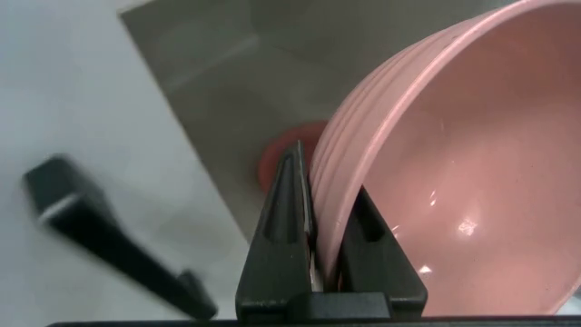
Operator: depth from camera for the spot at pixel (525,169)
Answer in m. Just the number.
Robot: 0.14
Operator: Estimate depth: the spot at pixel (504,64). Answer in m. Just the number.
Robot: 0.11
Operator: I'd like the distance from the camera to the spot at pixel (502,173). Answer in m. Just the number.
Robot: 0.15
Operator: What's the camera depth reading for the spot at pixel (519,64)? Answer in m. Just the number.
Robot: 0.11
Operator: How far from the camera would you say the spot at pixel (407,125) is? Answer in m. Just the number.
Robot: 0.14
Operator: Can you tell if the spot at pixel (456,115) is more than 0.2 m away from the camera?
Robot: No
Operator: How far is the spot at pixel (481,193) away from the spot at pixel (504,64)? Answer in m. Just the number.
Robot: 0.07
